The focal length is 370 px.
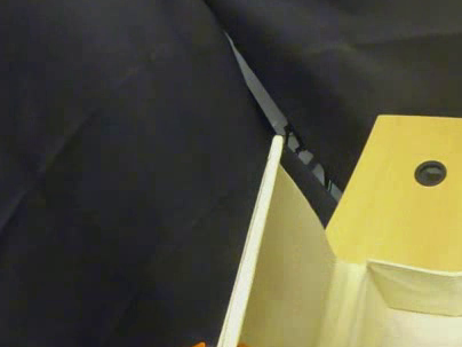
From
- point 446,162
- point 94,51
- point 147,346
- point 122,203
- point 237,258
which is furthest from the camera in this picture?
point 237,258

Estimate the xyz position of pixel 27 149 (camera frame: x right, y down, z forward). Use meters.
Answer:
(-0.348, -0.052, 0.579)

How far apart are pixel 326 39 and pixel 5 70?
2.002ft

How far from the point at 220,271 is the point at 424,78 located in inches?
27.10

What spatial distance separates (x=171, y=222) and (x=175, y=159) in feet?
0.518

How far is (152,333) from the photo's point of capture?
0.797m

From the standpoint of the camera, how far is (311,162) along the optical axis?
1152 mm

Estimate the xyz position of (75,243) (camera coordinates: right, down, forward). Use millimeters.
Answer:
(-296, 149, 656)

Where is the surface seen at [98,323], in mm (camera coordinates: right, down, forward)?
(-280, 362, 702)

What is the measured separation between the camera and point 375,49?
2.179ft

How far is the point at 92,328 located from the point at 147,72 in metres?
0.619

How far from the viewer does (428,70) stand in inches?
24.69

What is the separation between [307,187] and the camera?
3.559 feet

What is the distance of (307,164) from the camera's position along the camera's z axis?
44.80 inches

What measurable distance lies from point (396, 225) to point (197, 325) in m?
0.598

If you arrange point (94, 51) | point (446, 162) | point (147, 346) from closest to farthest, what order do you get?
1. point (446, 162)
2. point (94, 51)
3. point (147, 346)

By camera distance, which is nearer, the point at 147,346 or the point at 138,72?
the point at 138,72

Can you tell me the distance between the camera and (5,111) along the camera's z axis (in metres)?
0.542

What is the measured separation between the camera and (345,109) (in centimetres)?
84.9

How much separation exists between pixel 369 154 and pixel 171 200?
1.369ft

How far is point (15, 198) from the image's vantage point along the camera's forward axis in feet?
1.883

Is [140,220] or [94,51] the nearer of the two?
[94,51]

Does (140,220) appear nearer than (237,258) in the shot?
Yes
